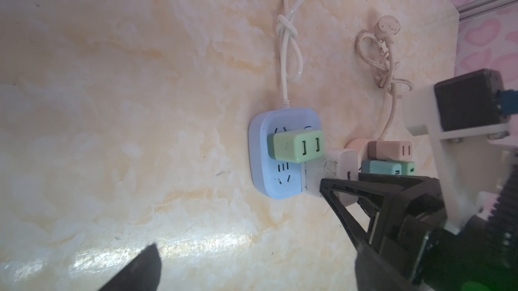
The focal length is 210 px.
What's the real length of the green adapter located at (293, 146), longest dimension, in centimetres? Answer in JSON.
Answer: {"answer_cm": 5.8}
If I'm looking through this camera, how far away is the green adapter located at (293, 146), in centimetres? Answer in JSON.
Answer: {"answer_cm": 20.2}
